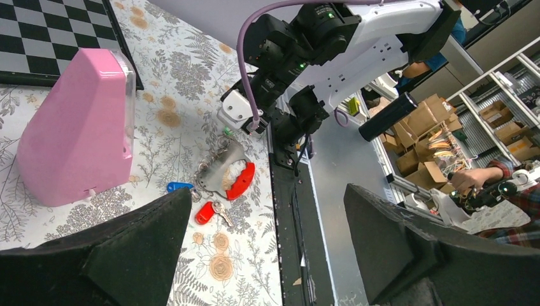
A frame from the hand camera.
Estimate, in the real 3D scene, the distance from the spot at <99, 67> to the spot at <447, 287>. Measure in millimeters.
291 millimetres

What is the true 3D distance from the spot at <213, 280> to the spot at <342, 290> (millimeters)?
277 millimetres

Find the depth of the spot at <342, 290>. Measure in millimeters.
541 millimetres

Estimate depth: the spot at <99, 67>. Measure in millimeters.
246 millimetres

